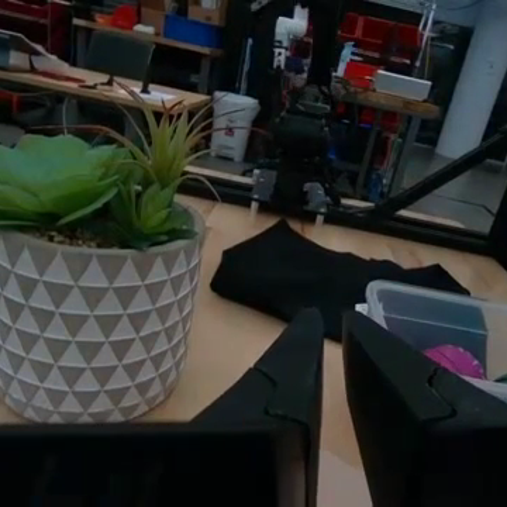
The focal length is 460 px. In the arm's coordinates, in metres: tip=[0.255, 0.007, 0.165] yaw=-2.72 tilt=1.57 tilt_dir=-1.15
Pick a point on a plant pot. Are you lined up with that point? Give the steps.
Plant pot: at (88, 307)
Where the gripper would land if it went straight down: below the picture
Offset right in the picture ≈ -0.108 m
Offset up in the picture ≈ 0.128 m
Picture right, in the arm's axes = (cos(yaw), sin(yaw)) = (cos(-2.72), sin(-2.72)) = (-0.912, -0.409)
Picture up, in the arm's axes = (-sin(yaw), cos(yaw)) = (0.409, -0.912)
Move = offset right × picture right + offset up × picture up = -0.108 × (-0.912, -0.409) + 0.128 × (0.409, -0.912) = (0.151, -0.073) m
New position = tip + move = (0.255, 0.007) + (0.151, -0.073) = (0.406, -0.066) m
Distance to move = √(0.151² + (-0.073)²) = 0.168 m
Lined up (within 0.02 m)? 0.168 ≥ 0.02, so no
